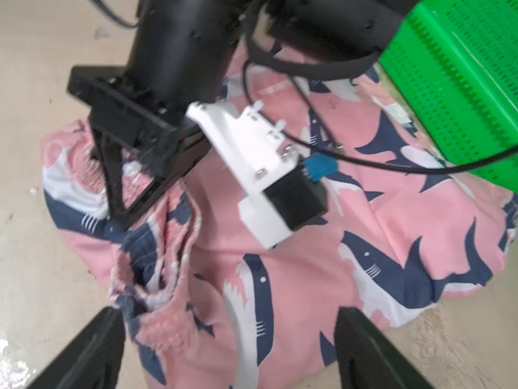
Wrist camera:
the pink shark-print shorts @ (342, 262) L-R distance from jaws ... 9.3 cm to the right.
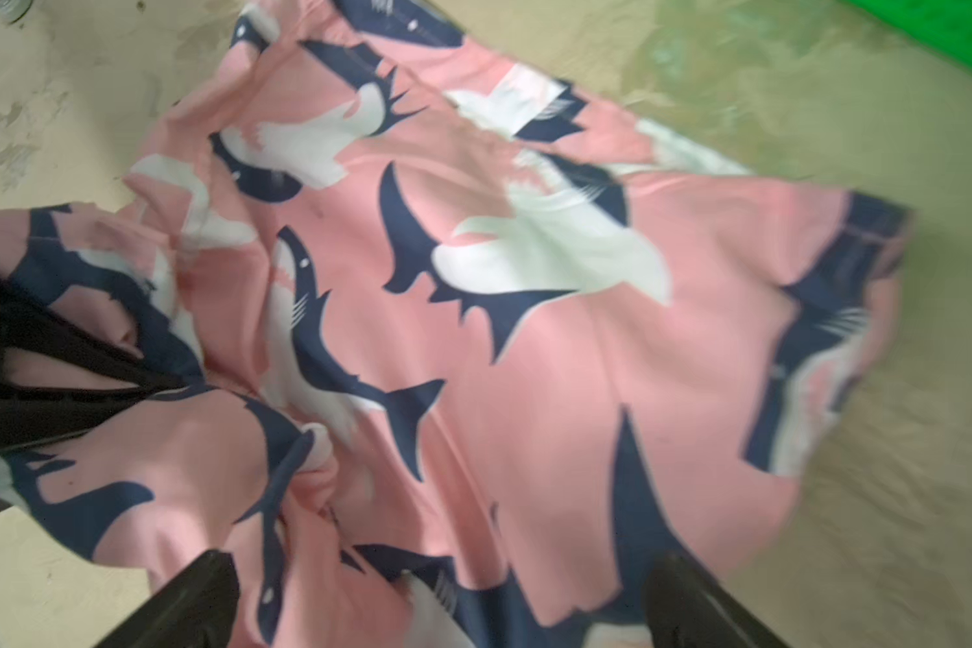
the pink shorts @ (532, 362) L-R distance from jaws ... 3.4 cm to the right.
